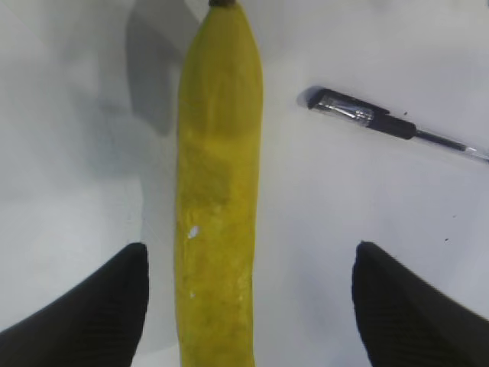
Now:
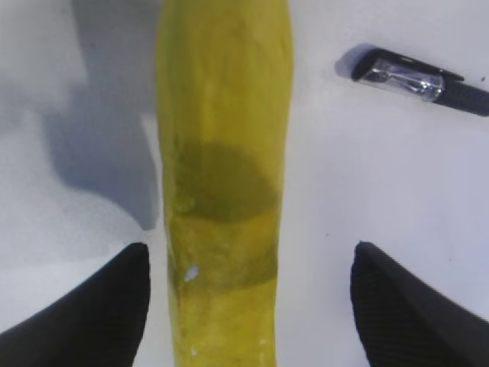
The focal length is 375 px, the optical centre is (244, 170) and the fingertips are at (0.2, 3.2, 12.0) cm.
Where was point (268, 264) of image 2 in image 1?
[247, 230]
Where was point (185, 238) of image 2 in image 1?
[189, 205]
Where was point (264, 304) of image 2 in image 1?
[244, 261]
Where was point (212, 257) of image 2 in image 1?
[208, 220]
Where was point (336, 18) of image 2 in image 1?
[295, 68]
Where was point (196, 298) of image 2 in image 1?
[196, 252]
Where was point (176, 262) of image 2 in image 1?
[182, 221]
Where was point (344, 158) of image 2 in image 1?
[305, 167]
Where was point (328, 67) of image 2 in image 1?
[290, 100]
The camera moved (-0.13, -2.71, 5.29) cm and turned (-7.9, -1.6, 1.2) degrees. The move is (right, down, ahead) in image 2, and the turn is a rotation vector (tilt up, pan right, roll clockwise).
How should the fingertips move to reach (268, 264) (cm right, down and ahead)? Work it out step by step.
Match in image 1: (247, 230)
Lens distortion: small
Corrected for the turn = (247, 230) rotated by (7.9, 1.6, -1.2) degrees = (258, 178)
Shift in y = 178 - 264 = -86 px
Pixels from centre = 178 - 170 = 8 px
Depth = (focal length * move down - pixels from centre * move ahead) / shift = (375 * (-2.71) - 8 * 5.29) / (-86) = (-1016.25 - 42.32) / (-86) = -1058.57 / (-86) = 12.3 cm
Right of the camera = (x - centre x) * depth / focal length = (268 - 244) * 12.3 / 375 = 0.8 cm
Down from the camera = (y - centre y) * depth / focal length = (264 - 170) * 12.3 / 375 = 3.1 cm
Offset = (right, down, depth) - fingertips = (0.8, 3.1, 12.3) - (0.2, 3.2, 12.0) = (0.6, -0.1, 0.3) cm
Would the fingertips close on that exact spot? yes
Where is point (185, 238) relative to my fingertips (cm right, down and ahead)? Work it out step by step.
Match in image 1: (189, 205)
Lens distortion: small
Corrected for the turn = (189, 205) rotated by (7.9, 1.6, -1.2) degrees = (200, 154)
Shift in y = 154 - 238 = -84 px
Pixels from centre = 154 - 170 = -16 px
Depth = (focal length * move down - pixels from centre * move ahead) / shift = (375 * (-2.71) - (-16) * 5.29) / (-84) = (-1016.25 - (-84.64)) / (-84) = -931.61 / (-84) = 11.1 cm
Right of the camera = (x - centre x) * depth / focal length = (185 - 244) * 11.1 / 375 = -1.7 cm
Down from the camera = (y - centre y) * depth / focal length = (238 - 170) * 11.1 / 375 = 2.0 cm
Offset = (right, down, depth) - fingertips = (-1.7, 2.0, 11.1) - (0.2, 3.2, 12.0) = (-1.9, -1.2, -0.9) cm
Would the fingertips close on that exact spot? maybe
